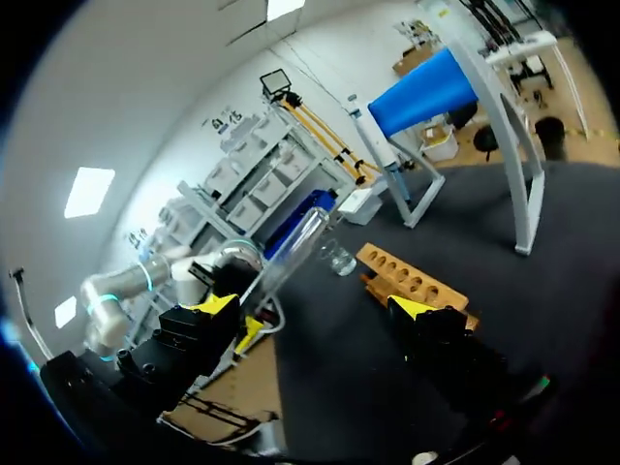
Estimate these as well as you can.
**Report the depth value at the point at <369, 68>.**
about 233.0 centimeters

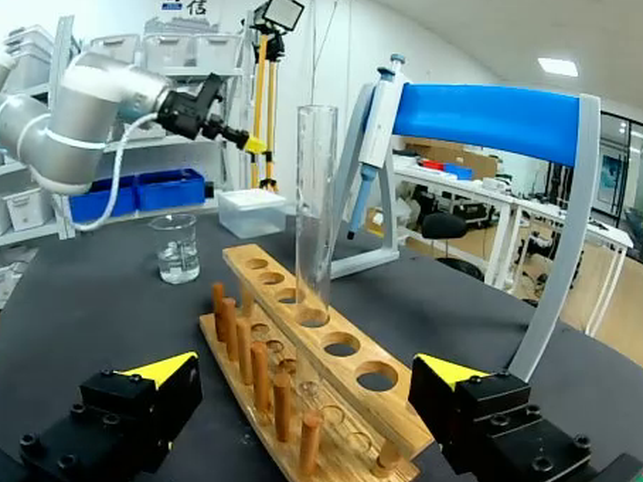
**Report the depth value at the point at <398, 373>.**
about 13.9 centimeters

